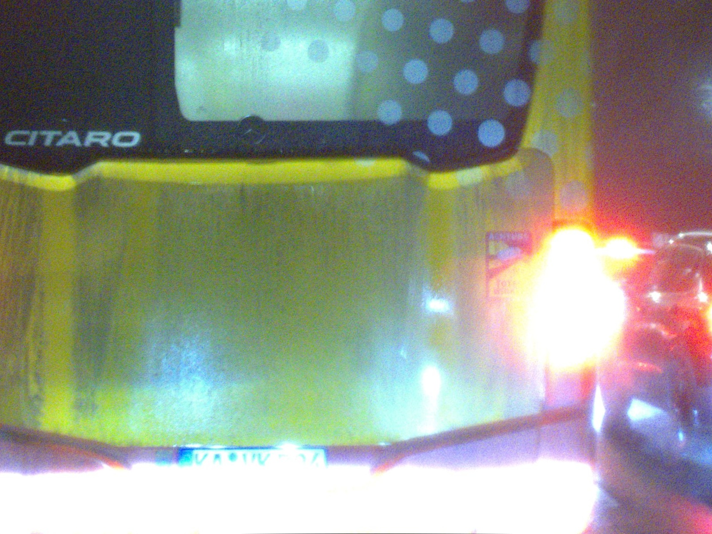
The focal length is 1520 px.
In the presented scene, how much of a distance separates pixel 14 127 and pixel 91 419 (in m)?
1.06

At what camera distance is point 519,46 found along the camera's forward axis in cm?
539

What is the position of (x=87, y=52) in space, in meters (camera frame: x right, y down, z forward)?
(-0.93, -0.74, 5.32)

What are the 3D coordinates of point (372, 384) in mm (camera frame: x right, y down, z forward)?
(59, 412, 5373)

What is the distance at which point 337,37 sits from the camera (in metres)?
5.35

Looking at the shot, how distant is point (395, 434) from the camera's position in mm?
5373

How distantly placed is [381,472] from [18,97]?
6.01ft

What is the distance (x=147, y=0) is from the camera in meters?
5.34

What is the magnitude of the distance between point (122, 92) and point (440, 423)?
1.61 metres

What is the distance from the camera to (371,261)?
17.7 feet

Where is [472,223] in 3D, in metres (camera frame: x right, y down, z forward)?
(0.41, -0.15, 5.39)

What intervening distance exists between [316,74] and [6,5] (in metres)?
1.12

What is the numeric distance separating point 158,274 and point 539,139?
1.43 meters

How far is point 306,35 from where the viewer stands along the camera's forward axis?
17.6 feet

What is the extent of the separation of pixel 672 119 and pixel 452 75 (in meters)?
0.79

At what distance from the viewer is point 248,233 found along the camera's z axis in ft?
17.6

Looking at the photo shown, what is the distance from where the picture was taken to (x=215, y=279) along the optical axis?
5.36 metres

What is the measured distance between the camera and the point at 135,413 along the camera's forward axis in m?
5.35
